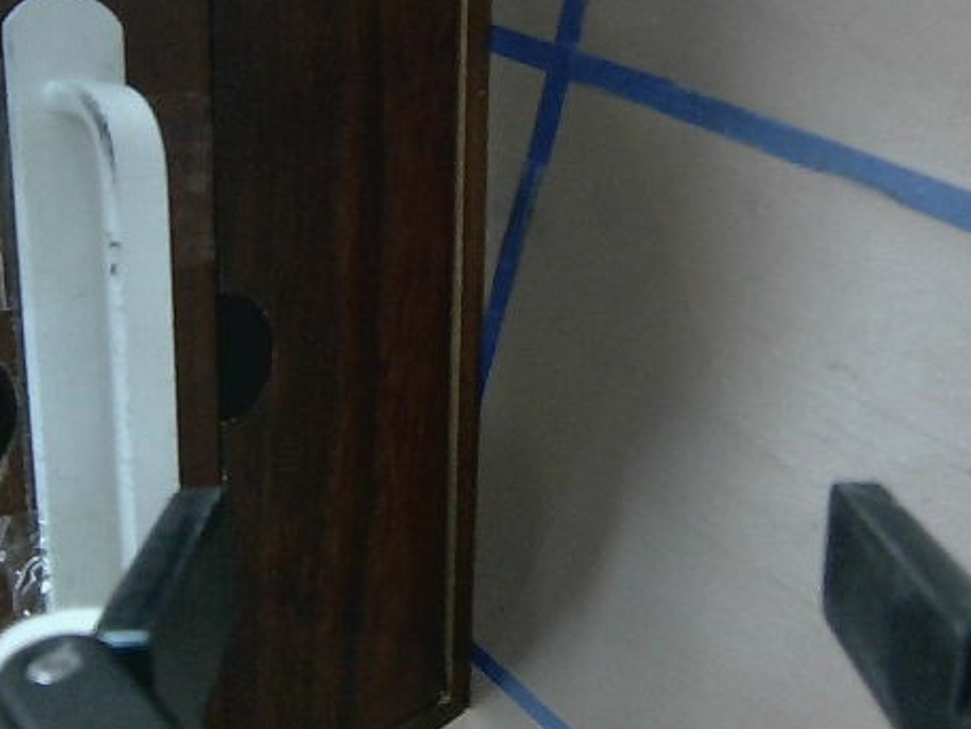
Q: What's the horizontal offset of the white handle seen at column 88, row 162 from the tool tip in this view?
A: 100 millimeters to the left
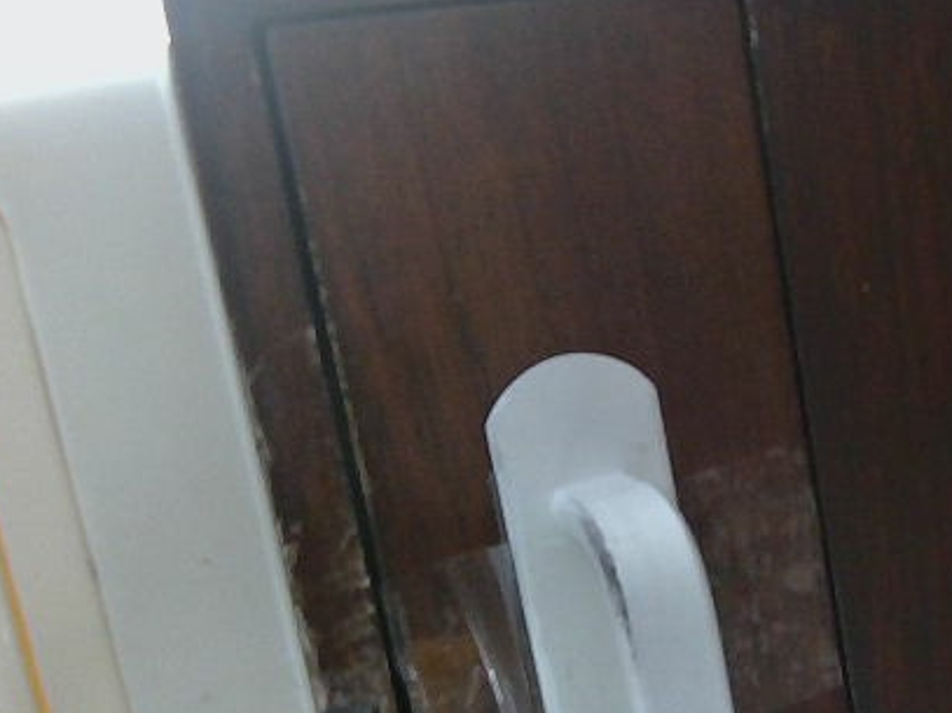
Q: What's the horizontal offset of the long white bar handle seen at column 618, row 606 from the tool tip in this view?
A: 13 millimeters to the left
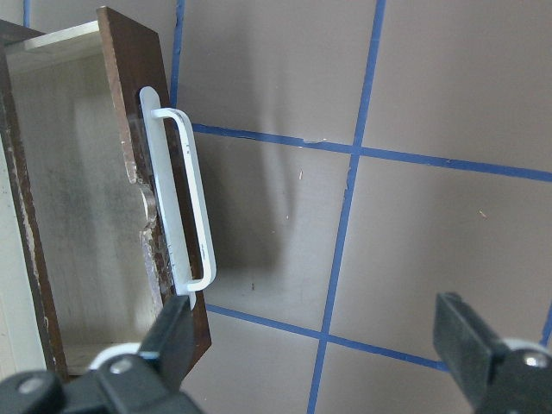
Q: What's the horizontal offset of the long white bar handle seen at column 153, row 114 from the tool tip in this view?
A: 126 millimeters to the left
